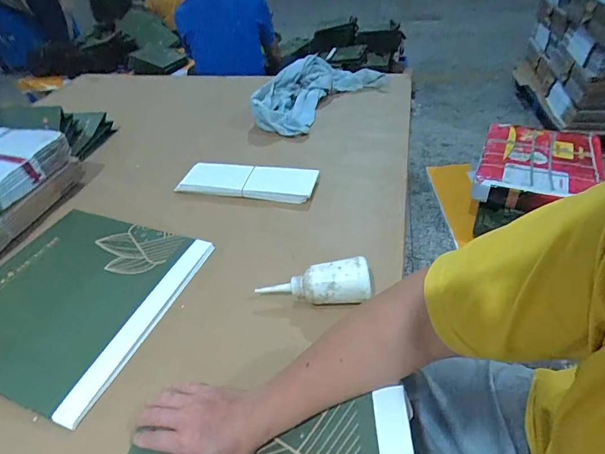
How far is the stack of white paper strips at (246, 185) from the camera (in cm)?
81.5
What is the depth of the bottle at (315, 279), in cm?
55.5
